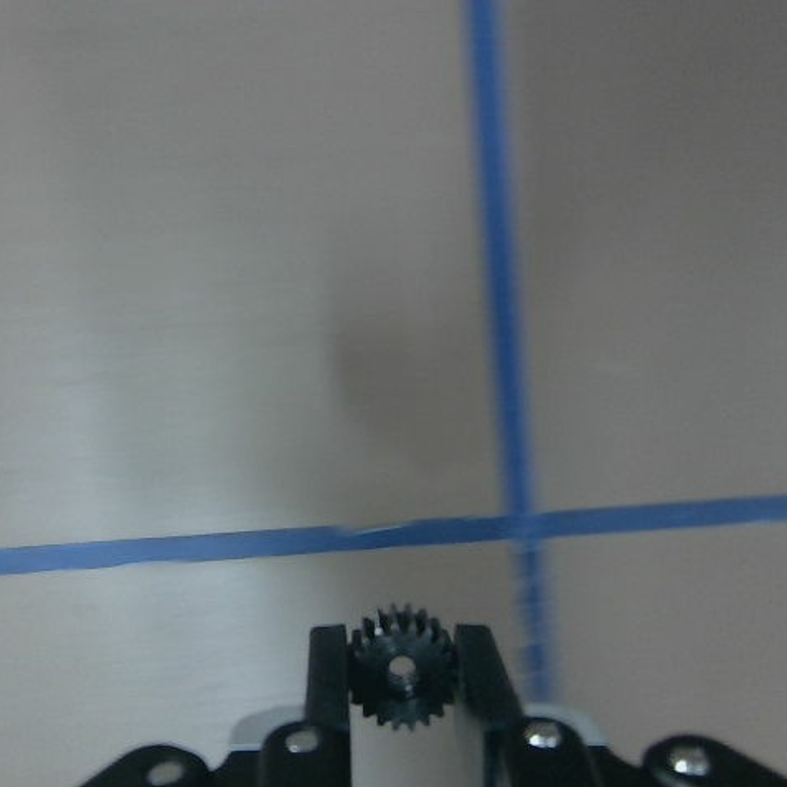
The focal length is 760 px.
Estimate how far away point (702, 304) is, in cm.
25.3
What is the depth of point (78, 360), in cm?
25.7
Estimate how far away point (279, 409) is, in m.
0.260
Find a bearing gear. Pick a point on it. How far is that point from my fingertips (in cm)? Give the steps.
Where the fingertips would meet: pixel (400, 673), depth ≈ 16.0 cm
Bearing gear: pixel (400, 652), depth ≈ 14.6 cm
Forward = object depth − fingertip depth = 14.6 − 16.0 = -1.4 cm
Right of the fingertips ≈ -0.1 cm
Down from the fingertips ≈ -0.9 cm
Distance = √(forward² + right² + down²) = √((-1.4)² + (-0.1)² + (-0.9)²) = 1.7 cm
